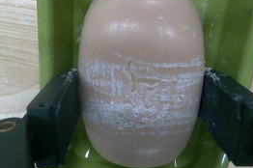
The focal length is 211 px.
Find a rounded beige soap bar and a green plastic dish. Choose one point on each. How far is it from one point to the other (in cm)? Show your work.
Rounded beige soap bar: pixel (141, 67), depth ≈ 7.4 cm
Green plastic dish: pixel (55, 16), depth ≈ 8.9 cm
Gap across the image ≈ 4.2 cm
Depth gap = 8.9 − 7.4 = 1.5 cm
Total distance = √(gap across the image² + depth gap²) = √(4.2² + 1.5²) = 4.5 cm
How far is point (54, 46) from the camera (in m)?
0.08
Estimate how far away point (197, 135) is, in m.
0.11
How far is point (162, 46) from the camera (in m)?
0.07
